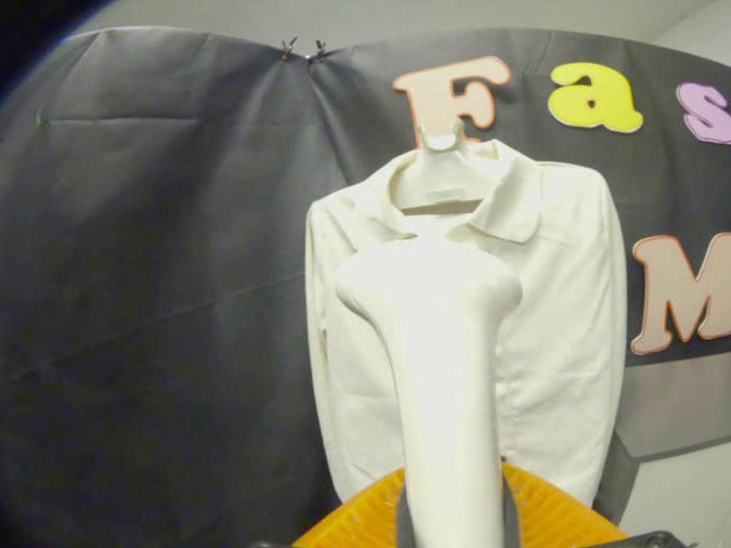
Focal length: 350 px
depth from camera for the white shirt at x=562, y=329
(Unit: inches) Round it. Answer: About 14 in from the camera.
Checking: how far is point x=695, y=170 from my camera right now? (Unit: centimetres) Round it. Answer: 54 cm or so.
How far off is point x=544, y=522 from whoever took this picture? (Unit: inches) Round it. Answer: Somewhere near 3 in.
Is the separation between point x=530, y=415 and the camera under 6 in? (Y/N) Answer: N
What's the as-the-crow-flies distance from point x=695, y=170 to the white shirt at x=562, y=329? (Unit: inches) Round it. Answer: Roughly 27 in.
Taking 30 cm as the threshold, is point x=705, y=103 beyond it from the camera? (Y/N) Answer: Y
